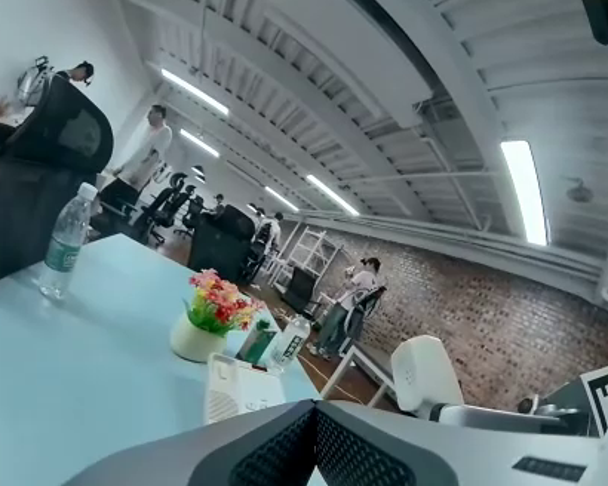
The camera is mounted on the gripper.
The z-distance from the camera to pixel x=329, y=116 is 2.68 metres.
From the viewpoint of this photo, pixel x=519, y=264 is 1.98 metres away.
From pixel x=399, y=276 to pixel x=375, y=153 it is 1.95 metres.
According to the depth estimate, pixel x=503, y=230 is 2.32 metres from the camera.
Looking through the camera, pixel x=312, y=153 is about 4.29 metres away.
